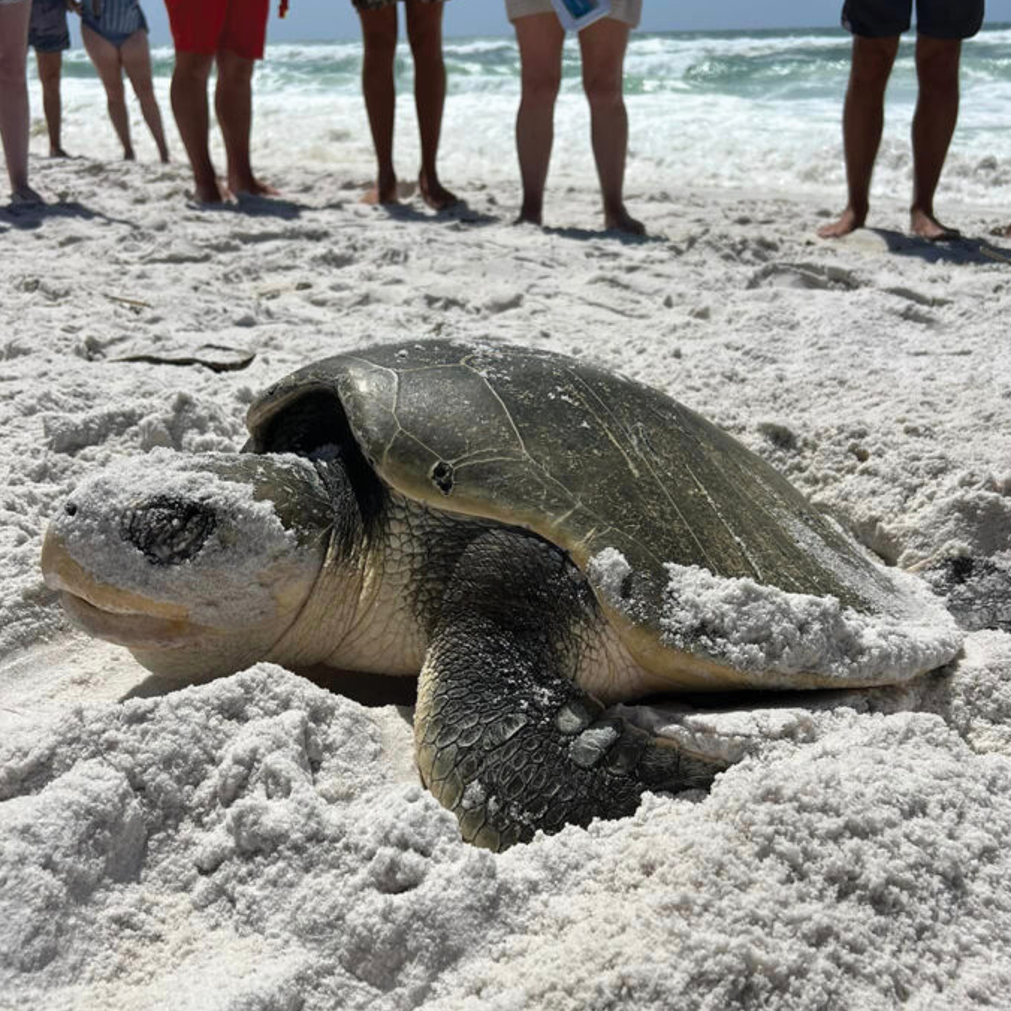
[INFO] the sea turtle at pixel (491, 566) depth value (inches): 41.8
